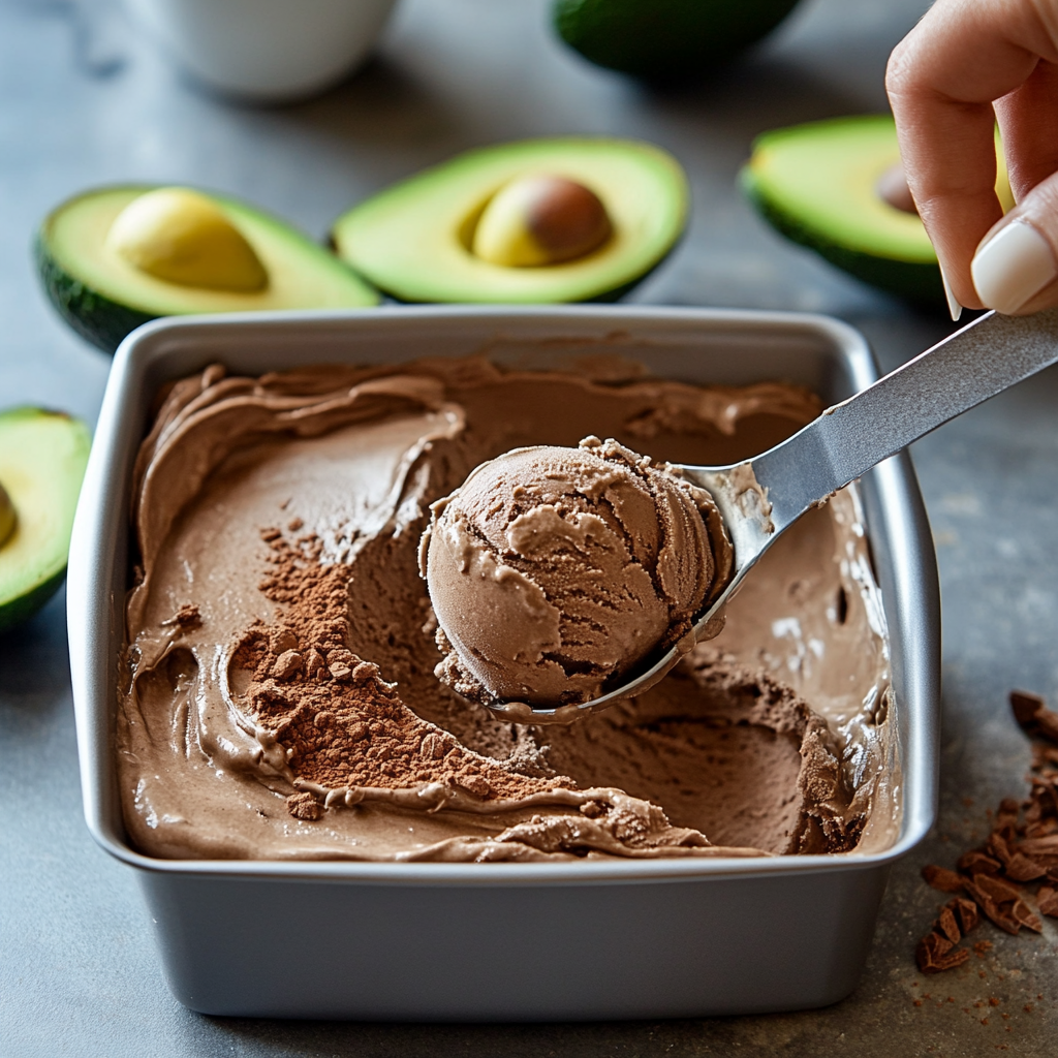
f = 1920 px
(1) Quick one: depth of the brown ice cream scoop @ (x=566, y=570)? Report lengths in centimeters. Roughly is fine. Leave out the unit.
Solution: 34
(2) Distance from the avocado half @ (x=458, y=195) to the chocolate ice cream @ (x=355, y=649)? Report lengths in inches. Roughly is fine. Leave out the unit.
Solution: 6
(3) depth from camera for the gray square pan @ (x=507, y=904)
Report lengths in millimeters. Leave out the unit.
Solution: 317
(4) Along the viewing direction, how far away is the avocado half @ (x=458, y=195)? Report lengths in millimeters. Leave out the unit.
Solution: 474
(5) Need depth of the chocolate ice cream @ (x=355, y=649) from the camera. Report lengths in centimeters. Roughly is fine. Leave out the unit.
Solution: 36
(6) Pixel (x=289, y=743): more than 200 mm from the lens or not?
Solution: Yes.
